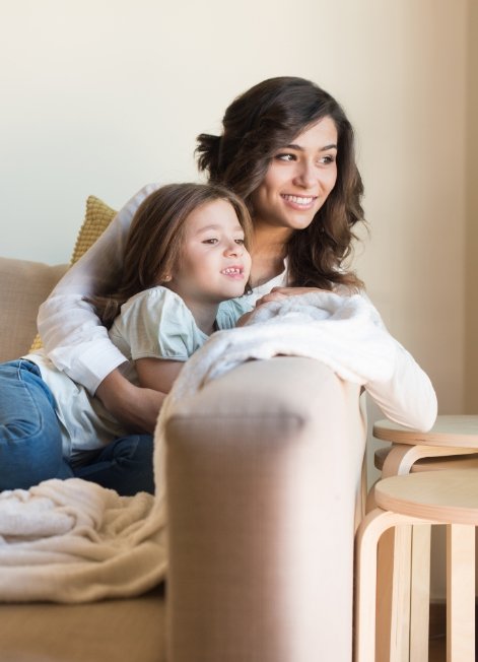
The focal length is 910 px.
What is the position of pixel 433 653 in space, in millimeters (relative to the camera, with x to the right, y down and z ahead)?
(470, 778, 2189)

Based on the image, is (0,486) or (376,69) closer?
(0,486)

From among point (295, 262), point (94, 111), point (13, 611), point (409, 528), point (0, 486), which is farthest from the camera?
point (94, 111)

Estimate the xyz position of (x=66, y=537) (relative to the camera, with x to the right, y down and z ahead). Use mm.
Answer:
(-192, 230, 1010)

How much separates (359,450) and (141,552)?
55 cm

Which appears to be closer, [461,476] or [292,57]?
[461,476]

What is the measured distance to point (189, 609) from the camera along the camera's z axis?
2.50ft

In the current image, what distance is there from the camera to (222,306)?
1.81 m

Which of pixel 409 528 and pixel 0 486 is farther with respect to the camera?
pixel 409 528

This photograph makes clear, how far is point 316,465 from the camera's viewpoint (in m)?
0.77

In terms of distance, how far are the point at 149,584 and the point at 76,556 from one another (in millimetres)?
100

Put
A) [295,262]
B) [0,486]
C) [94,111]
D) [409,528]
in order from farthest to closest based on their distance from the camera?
[94,111] > [295,262] > [409,528] > [0,486]

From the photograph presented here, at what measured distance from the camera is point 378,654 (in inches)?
58.8

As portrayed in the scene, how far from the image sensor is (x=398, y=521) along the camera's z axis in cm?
136

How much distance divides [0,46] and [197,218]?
1126mm

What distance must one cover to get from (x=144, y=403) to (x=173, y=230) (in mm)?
342

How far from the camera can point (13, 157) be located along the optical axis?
251 centimetres

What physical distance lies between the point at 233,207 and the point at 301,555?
3.67 feet

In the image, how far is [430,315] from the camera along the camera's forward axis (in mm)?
2330

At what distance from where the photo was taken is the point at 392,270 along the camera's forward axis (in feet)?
7.68

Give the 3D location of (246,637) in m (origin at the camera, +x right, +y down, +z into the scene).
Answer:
(0.01, 0.25, 0.75)

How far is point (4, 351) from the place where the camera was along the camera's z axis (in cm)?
205

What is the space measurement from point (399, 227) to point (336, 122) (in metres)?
0.44
